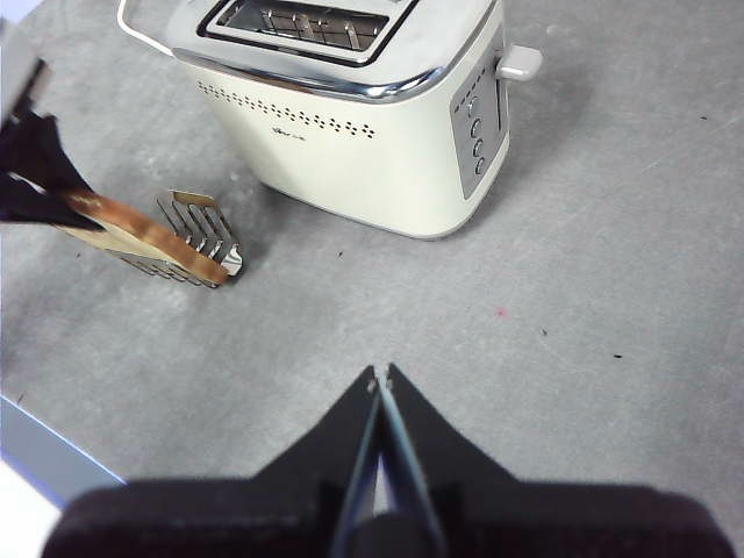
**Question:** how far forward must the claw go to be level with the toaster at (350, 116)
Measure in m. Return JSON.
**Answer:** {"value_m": 0.253}

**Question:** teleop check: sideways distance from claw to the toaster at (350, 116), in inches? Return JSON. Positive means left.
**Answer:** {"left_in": 0.8}

